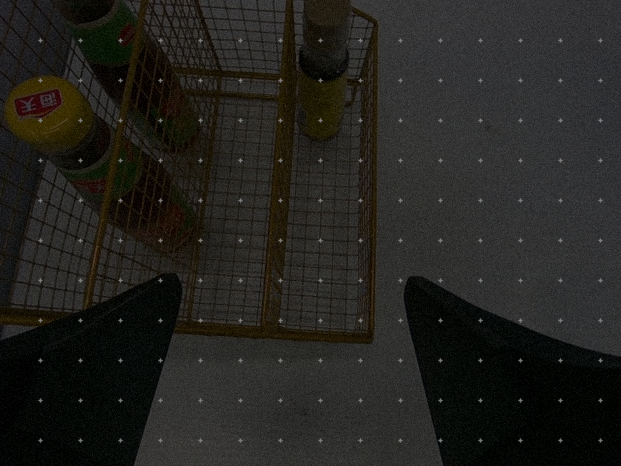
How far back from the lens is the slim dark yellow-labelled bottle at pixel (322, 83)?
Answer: 0.273 m.
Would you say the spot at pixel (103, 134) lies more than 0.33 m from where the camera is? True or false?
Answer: False.
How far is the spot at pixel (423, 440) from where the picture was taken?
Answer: 0.340 m.
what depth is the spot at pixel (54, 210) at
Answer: 0.384 m.
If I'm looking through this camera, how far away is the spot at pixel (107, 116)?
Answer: 0.396 m.
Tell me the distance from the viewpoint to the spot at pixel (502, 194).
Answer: 0.401 m.
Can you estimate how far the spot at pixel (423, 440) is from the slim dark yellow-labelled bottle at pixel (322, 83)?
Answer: 0.317 m.
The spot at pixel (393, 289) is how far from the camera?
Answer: 0.373 m.
